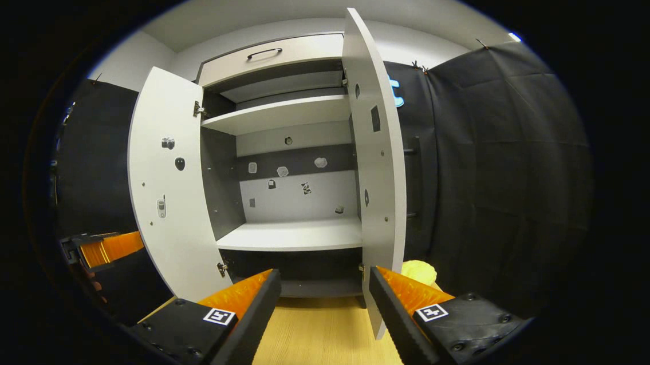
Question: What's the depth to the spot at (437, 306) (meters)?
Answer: Approximately 0.059 m.

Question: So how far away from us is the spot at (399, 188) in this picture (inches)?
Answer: Approximately 7.5 in.

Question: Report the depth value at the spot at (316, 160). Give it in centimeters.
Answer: Approximately 70.0 cm.

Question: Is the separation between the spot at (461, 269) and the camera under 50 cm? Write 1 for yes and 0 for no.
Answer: 0

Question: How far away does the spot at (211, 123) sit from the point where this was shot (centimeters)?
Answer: Approximately 47.8 cm.

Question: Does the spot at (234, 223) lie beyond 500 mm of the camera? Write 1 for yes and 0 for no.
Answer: 1

